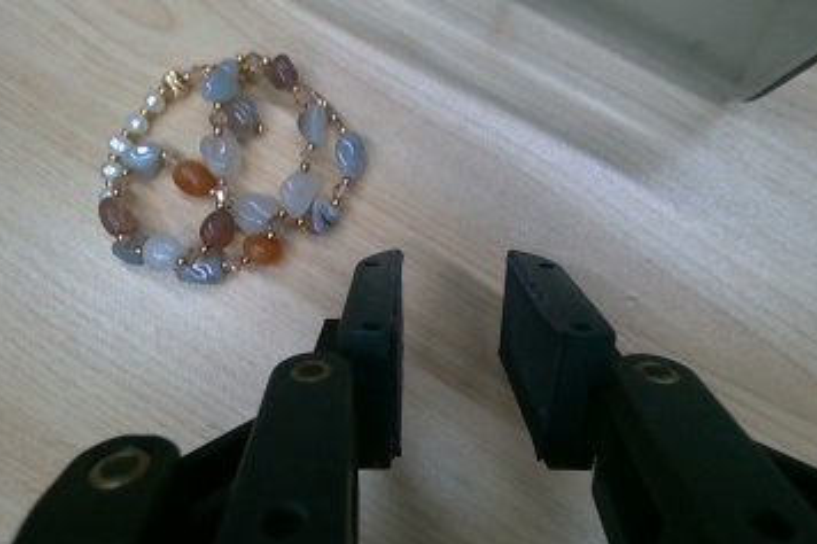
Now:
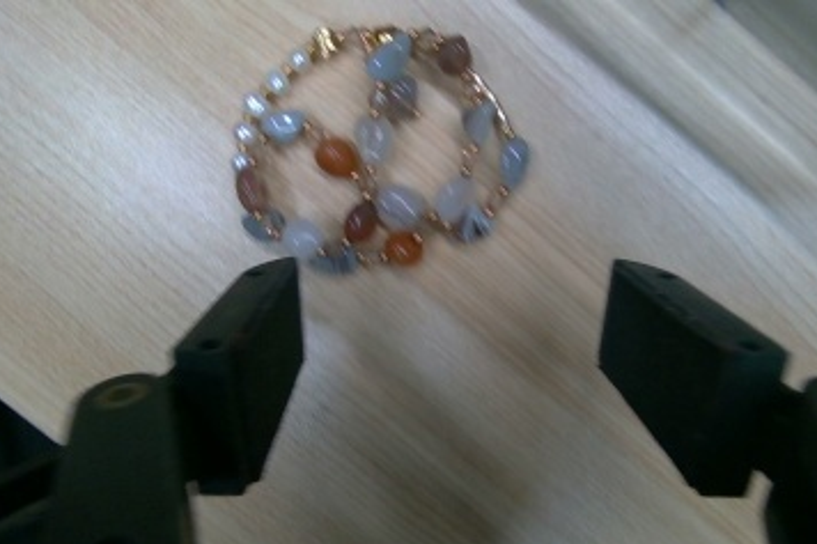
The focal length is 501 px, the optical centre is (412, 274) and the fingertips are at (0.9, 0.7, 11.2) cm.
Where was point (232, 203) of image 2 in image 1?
[103, 234]
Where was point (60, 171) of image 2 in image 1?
out of view
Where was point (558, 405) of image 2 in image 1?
[444, 385]
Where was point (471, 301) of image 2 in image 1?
[337, 292]
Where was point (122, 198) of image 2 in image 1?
[8, 250]
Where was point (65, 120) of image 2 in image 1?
out of view
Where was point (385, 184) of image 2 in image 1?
[241, 194]
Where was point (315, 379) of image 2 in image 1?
[199, 397]
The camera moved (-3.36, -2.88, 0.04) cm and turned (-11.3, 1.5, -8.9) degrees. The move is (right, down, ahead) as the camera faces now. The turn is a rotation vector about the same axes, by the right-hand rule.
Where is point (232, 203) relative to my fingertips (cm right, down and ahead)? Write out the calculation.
Same point in image 1: (103, 234)
Lens distortion: small
With the camera's turn undone = (103, 234) rotated by (11.3, -1.5, 8.9) degrees = (88, 78)
Shift in x = 88 − 232 = -144 px
Pixels from centre = 88 − 412 = -324 px
Depth = (focal length × move right − pixels from centre × move ahead) / shift = (501 × (-3.36) − (-324) × 0.04) / (-144) = (-1683.36 − (-12.96)) / (-144) = -1670.4 / (-144) = 11.6 cm
Right of the camera = (x − centre x) × depth / focal length = (232 − 412) × 11.6 / 501 = -4.2 cm
Down from the camera = (y − centre y) × depth / focal length = (203 − 274) × 11.6 / 501 = -1.6 cm
Offset = (right, down, depth) − fingertips = (-4.2, -1.6, 11.6) − (0.9, 0.7, 11.2) = (-5.1, -2.3, 0.4) cm
Is that point where the fingertips would close? no
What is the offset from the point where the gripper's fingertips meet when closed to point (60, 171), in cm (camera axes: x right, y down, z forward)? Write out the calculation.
Same point in image 1: out of view, so can't triangulate
Depth by eye ≈ 11.9 cm
Right of the camera = (x − centre x) × depth / focal length = (60 − 412) × 11.9 / 501 = -8.4 cm
Down from the camera = (y − centre y) × depth / focal length = (171 − 274) × 11.9 / 501 = -2.4 cm
Offset = (right, down, depth) − fingertips = (-8.4, -2.4, 11.9) − (0.9, 0.7, 11.2) = (-9.3, -3.1, 0.7) cm
Is that point where the fingertips would close? no
